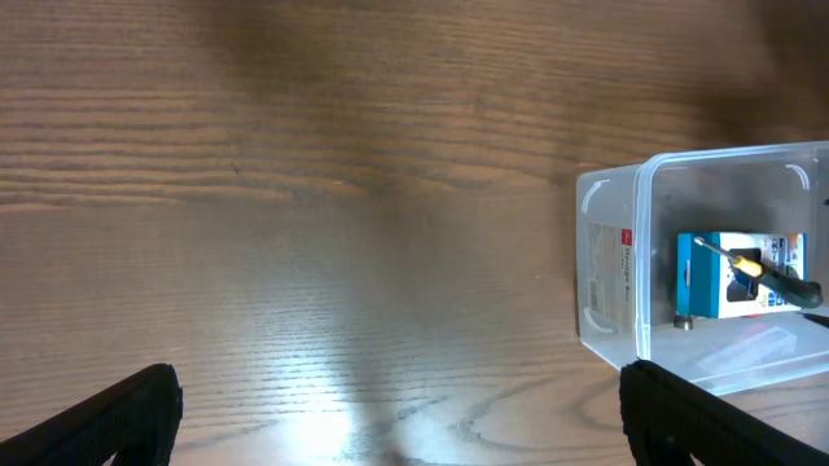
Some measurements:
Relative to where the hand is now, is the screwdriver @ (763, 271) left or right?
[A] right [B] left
A
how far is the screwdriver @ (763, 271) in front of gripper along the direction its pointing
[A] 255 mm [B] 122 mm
A
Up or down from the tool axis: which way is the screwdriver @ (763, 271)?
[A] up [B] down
B
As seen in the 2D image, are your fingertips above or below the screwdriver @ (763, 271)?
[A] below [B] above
A
